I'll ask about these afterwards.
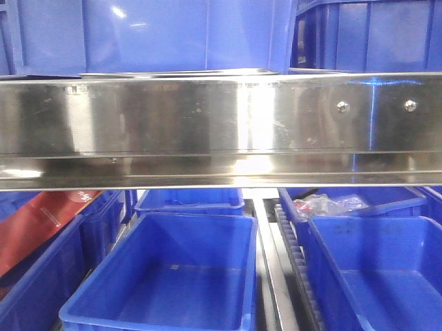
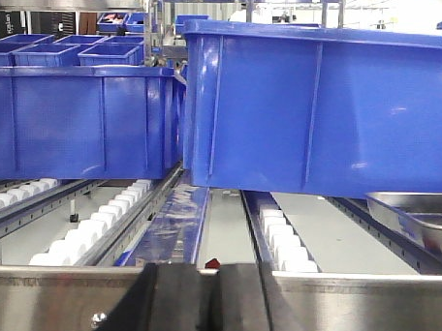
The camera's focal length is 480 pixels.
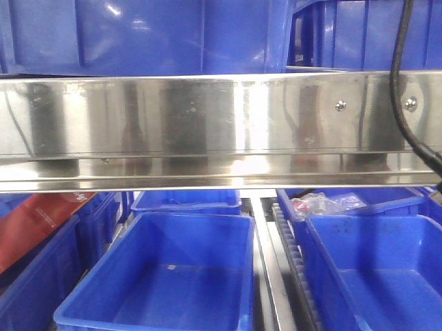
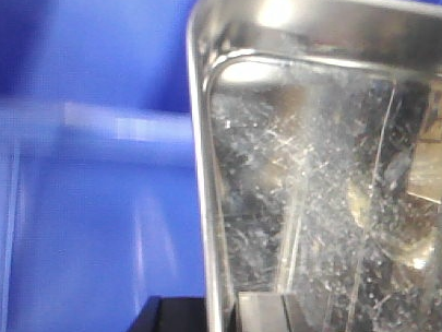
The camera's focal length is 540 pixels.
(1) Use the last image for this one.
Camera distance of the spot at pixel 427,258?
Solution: 21.7 centimetres
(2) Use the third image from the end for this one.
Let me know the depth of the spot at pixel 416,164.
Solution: 52.6 centimetres
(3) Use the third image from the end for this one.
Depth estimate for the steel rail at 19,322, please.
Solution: 23.3 centimetres
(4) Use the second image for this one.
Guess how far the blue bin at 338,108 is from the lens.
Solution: 50.8 centimetres
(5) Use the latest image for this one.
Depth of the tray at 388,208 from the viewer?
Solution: 22.0 centimetres
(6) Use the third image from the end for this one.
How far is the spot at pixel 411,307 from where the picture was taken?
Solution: 23.6 centimetres
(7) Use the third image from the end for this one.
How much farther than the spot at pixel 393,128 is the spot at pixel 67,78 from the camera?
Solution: 16.9 centimetres
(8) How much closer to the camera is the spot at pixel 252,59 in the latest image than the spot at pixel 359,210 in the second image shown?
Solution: 31.5 centimetres
